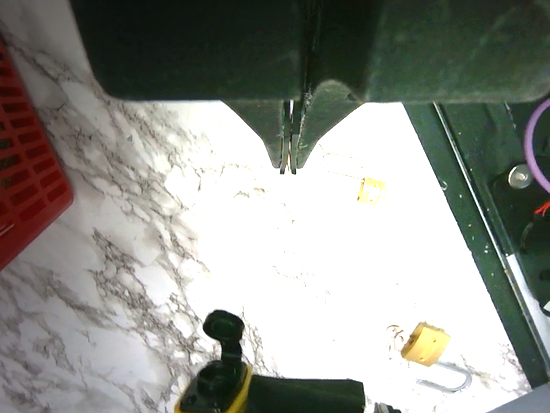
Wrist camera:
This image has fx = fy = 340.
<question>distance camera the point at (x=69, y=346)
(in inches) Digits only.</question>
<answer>17</answer>
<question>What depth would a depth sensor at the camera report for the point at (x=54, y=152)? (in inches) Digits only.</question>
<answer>14</answer>
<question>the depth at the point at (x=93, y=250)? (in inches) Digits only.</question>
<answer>16</answer>
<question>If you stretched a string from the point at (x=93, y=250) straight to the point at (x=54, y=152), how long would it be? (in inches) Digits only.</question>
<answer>5</answer>
